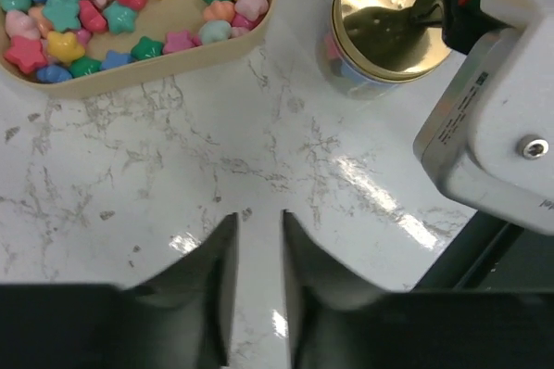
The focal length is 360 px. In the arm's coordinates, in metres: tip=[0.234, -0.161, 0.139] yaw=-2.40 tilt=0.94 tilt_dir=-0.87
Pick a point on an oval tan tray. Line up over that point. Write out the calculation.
Oval tan tray: pixel (146, 72)
Spot straight below the gripper: (251, 211)
Error right in the image: about -0.074 m
Error up in the image: about 0.097 m
Image right, in the arm's axes = (cos(yaw), sin(yaw)) = (cos(-2.40), sin(-2.40)) = (-0.737, -0.675)
Image up, in the arm's axes = (-sin(yaw), cos(yaw)) = (0.675, -0.737)
Move = error right * image right + error up * image up = -0.074 * (-0.737, -0.675) + 0.097 * (0.675, -0.737) = (0.120, -0.022) m
Goal = tip + move = (0.234, -0.161) + (0.120, -0.022) = (0.354, -0.183) m
Distance to move = sqrt(0.120^2 + (-0.022)^2) = 0.122 m
Lined up to begin with (within 0.02 m)? 0.122 >= 0.02, so no
